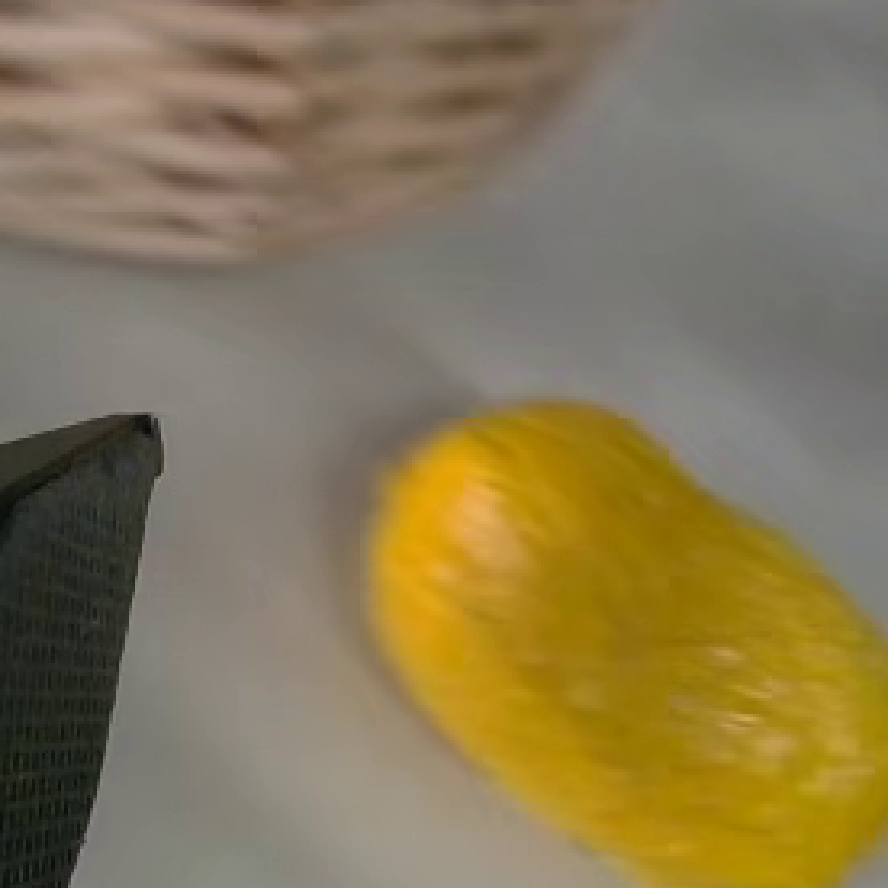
- Which side edge of the image, left or right, would the lemon reach first if pushed sideways along the shortest route out?
= right
- Imagine arms parked at each side of the frame. Which arm, right or left, would need to stretch less to reach the lemon?
= right
